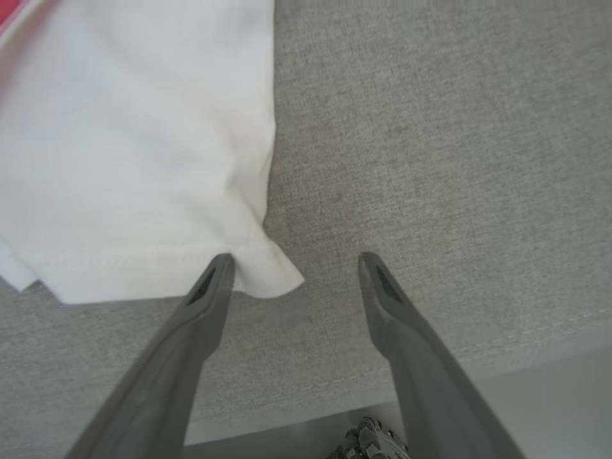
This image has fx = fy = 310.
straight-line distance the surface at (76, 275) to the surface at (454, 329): 12.8cm.
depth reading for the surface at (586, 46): 10.2cm.
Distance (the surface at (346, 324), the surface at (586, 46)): 12.6cm.
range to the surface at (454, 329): 11.1cm.
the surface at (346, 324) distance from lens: 11.1cm.
